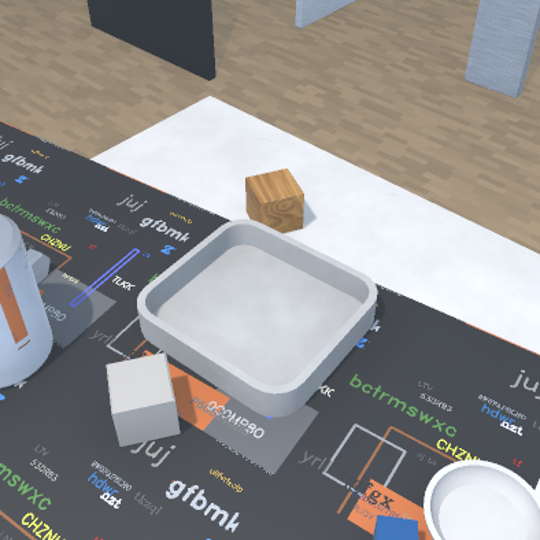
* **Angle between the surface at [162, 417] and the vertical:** 0 deg
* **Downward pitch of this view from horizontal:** 44 deg
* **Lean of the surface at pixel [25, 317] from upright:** 0 deg
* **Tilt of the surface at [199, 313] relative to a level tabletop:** 0 deg
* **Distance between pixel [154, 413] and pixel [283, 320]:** 135 mm
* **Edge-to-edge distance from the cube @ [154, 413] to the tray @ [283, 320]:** 20 mm
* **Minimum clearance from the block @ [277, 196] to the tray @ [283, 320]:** 8 mm
